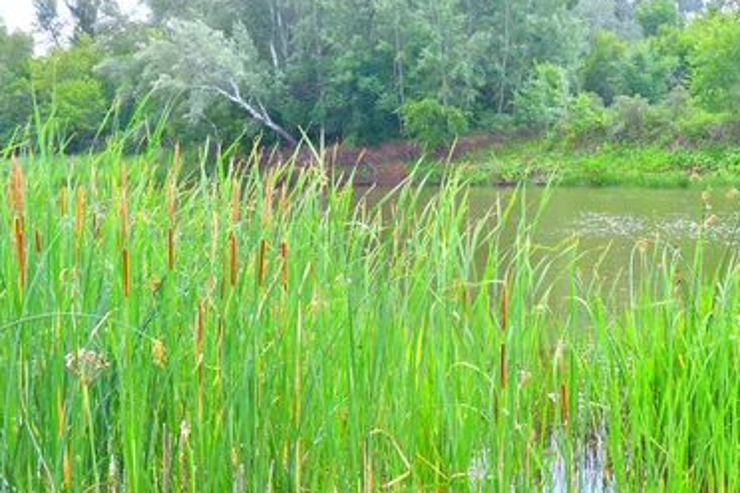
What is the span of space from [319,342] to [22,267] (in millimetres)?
540

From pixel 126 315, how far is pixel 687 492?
852mm

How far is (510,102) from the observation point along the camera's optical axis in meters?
24.1

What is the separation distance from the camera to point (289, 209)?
190 centimetres

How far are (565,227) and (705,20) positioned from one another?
22.6 metres

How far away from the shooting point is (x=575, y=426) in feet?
6.94

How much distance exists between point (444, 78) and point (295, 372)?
74.8 ft

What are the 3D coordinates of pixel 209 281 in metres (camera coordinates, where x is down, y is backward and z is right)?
(0.06, -1.39, -0.27)

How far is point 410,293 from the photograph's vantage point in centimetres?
182

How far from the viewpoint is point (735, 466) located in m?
1.26

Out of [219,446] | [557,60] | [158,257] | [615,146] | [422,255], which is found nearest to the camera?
[219,446]

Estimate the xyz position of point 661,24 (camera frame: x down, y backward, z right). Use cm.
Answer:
(-941, -3366, 1238)

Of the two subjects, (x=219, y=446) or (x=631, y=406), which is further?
(x=631, y=406)

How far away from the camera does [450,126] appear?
22.4 m

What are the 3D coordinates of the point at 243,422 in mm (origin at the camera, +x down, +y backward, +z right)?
(265, -1208, -189)

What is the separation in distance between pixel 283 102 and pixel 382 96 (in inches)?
119

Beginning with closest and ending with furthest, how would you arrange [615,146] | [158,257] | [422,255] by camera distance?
[158,257], [422,255], [615,146]

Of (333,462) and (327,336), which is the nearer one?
(333,462)

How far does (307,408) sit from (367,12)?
24.3 m

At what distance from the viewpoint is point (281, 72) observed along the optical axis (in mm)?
24099

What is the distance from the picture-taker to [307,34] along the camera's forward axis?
2550 centimetres

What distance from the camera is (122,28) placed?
30781 millimetres

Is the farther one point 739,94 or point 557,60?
point 557,60
